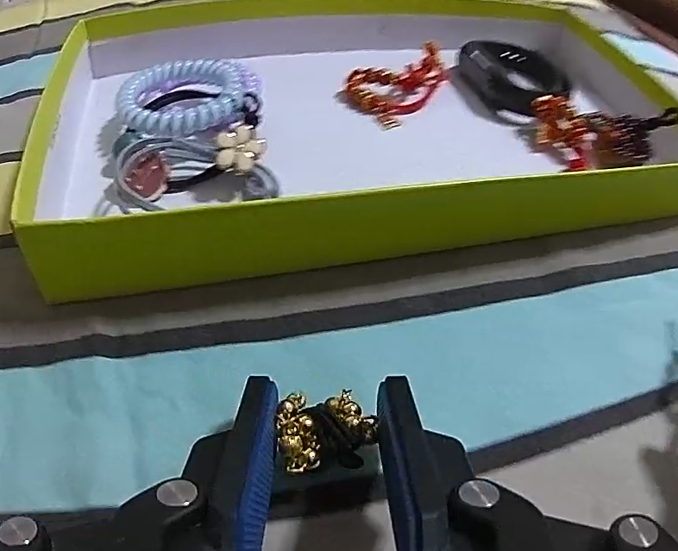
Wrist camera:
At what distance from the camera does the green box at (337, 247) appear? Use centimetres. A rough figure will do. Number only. 16
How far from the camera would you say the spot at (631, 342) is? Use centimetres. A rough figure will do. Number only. 16
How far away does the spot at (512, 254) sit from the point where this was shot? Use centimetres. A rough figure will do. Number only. 18
